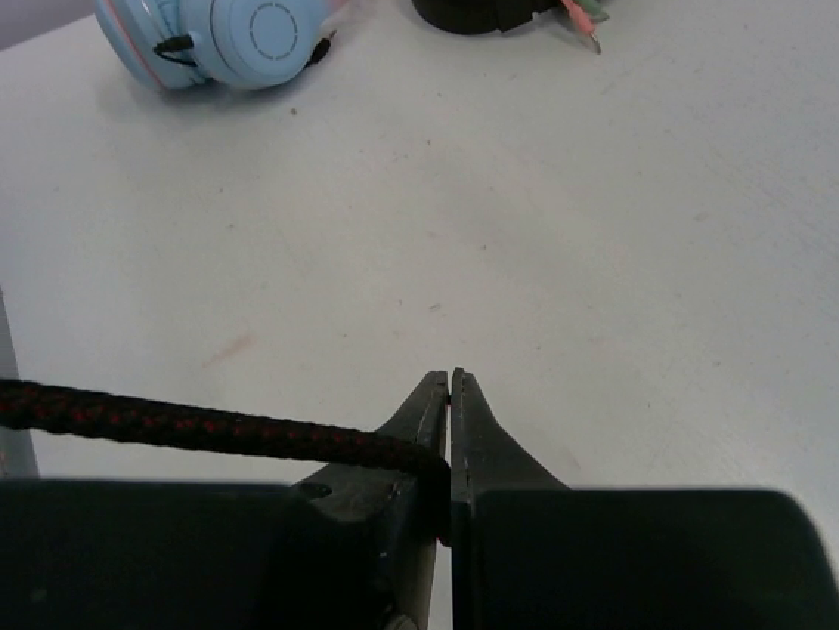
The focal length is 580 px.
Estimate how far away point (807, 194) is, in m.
0.314
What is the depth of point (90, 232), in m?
0.358
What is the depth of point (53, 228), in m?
0.364
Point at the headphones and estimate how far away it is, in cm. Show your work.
Position in the image: (234, 22)
Edge pixels: (101, 25), (319, 25)
Apparent size = 319 - 101 = 218 px
Actual size ~ 13.7 cm
Distance = focal length * actual size / apparent size = 580 * 13.7 / 218 = 36.4 cm
